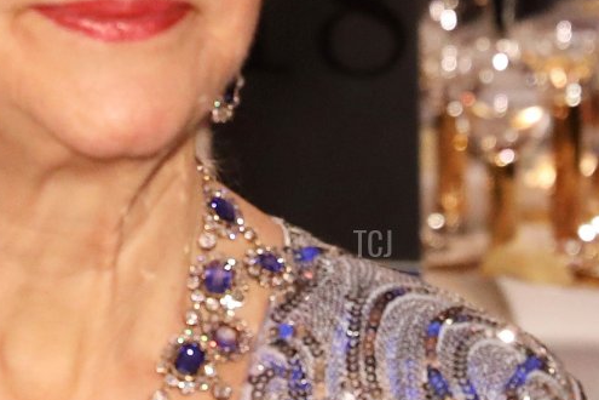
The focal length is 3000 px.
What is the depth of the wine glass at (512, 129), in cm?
303.1
